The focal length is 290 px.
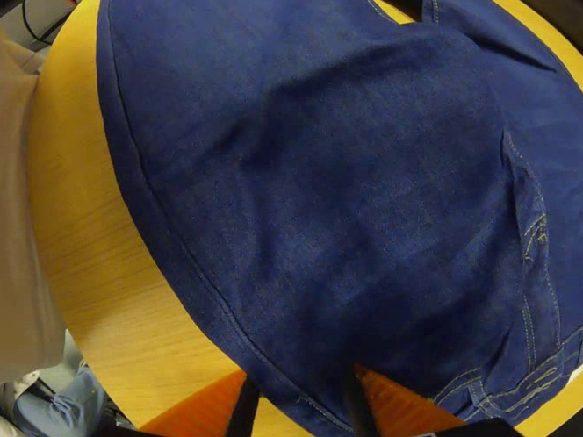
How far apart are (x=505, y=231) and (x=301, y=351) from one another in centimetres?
13.6

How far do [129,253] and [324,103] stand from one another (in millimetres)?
131

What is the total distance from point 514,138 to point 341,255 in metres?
0.144

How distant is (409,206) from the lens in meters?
0.130

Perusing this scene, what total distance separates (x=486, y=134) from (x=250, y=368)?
19.7 cm

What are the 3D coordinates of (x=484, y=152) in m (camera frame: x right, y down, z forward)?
(0.109, -0.047, 0.132)

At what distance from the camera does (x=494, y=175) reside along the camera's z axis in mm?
131

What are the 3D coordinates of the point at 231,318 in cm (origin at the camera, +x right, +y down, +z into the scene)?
(-2.9, 5.3, 12.5)

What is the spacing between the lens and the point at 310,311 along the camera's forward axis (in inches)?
4.92

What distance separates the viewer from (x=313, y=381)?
0.394ft

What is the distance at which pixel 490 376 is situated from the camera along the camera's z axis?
0.386ft

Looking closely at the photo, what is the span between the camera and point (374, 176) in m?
0.131

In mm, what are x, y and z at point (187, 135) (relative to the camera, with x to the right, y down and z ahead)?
(-52, -48, 131)

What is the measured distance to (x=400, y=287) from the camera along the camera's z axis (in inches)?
4.97

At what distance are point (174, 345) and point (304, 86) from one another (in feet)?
0.544

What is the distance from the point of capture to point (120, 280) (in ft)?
0.419

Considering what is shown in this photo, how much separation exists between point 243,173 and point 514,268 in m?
0.162

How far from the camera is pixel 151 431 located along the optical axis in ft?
0.210
